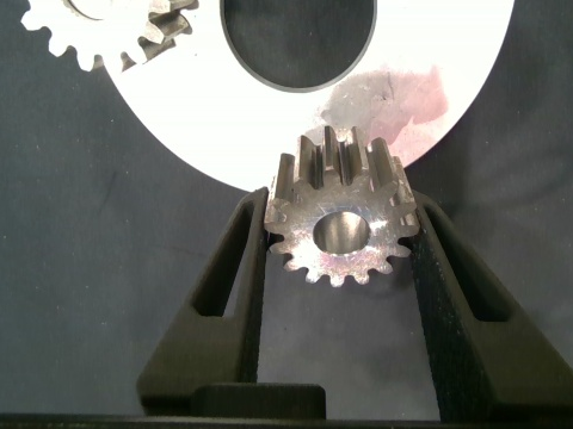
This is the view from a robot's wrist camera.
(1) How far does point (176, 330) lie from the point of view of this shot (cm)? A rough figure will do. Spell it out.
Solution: seven centimetres
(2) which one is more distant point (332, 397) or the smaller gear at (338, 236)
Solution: point (332, 397)
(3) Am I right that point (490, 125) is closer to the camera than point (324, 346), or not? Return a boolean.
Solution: true
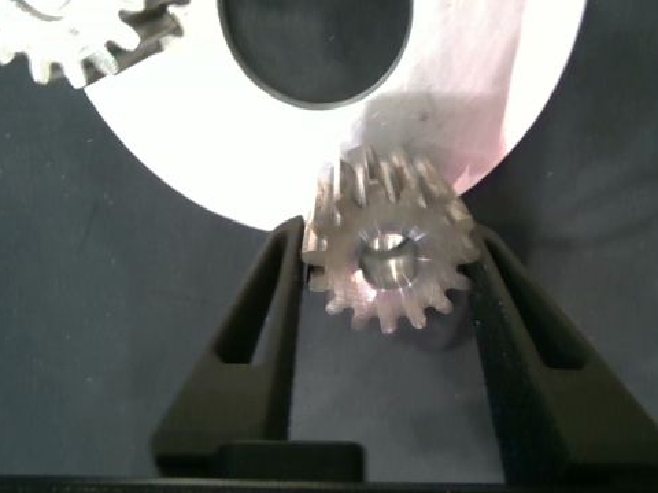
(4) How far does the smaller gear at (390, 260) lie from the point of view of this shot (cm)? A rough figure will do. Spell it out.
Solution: eleven centimetres
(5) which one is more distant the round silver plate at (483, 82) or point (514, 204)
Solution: point (514, 204)
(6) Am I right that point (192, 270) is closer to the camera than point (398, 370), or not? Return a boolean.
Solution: true
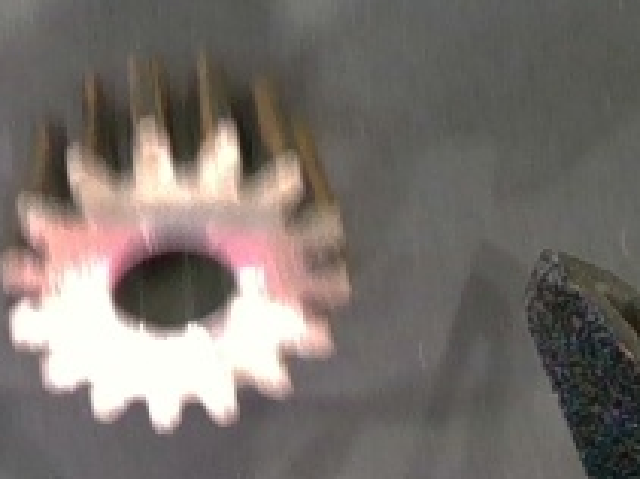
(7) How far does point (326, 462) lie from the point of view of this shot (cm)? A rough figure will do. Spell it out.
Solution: seventeen centimetres
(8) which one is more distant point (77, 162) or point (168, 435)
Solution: point (168, 435)
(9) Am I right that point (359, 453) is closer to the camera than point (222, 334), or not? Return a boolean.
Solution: false
